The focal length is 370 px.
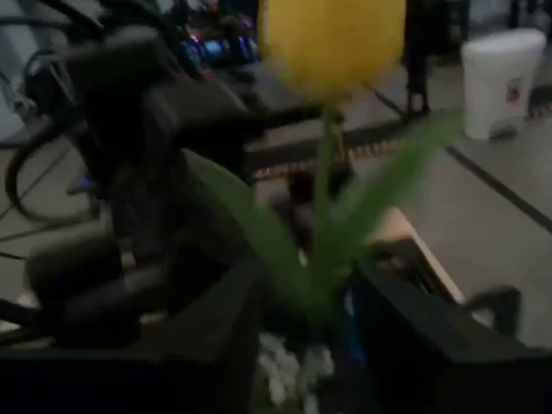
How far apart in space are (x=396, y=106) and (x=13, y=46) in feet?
15.656

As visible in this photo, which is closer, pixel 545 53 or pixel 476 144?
pixel 476 144

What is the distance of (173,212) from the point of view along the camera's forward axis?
19.3cm

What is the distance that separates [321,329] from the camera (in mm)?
157

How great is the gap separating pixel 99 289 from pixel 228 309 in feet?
0.464

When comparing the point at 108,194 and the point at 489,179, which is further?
the point at 489,179

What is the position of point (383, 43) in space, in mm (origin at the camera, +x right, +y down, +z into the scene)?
(29, -44, 100)

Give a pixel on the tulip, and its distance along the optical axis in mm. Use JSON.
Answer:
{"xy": [334, 43], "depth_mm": 98}

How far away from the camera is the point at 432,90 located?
3546 mm

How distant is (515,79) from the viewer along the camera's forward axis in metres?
2.364

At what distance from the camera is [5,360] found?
3.5 centimetres

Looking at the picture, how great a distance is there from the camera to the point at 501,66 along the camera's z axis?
7.533 feet

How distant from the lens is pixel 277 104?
936 millimetres

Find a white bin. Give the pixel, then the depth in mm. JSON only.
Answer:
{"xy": [504, 78], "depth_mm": 2348}

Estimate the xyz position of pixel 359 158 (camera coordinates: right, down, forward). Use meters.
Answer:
(0.605, -0.355, 2.737)

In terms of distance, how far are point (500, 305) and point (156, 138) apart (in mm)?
464

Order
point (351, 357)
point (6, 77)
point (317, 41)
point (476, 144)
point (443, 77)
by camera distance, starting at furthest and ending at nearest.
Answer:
1. point (6, 77)
2. point (443, 77)
3. point (476, 144)
4. point (351, 357)
5. point (317, 41)

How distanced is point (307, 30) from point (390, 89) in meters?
3.902

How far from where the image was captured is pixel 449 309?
7.3cm
